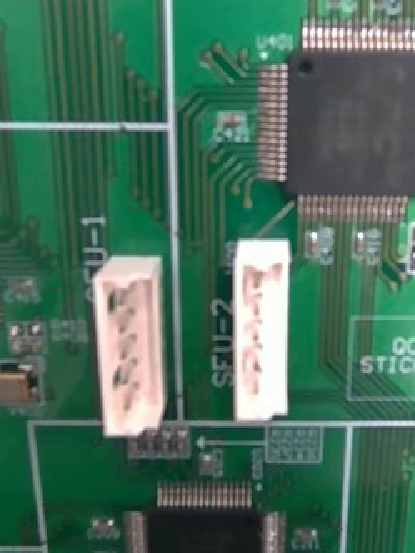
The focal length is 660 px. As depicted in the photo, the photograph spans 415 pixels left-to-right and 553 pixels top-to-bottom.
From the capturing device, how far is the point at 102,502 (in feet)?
0.185

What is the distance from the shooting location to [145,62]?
46mm

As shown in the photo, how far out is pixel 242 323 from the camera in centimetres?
4.7

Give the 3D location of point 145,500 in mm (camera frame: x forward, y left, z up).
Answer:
(56, 5, -19)

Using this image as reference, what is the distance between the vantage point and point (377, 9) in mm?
44

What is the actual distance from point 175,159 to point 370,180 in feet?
0.046

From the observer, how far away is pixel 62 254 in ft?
0.166

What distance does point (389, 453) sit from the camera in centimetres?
5.3

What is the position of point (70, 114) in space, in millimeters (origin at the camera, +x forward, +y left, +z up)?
(48, 10, 11)

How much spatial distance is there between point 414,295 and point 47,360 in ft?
0.096

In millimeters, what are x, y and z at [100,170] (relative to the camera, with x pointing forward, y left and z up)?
(49, 8, 8)

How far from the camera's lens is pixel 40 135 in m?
0.048

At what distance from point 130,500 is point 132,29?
0.038 meters

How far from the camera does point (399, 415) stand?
0.171ft

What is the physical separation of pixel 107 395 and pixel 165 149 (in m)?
0.018

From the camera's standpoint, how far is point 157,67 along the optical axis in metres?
0.046
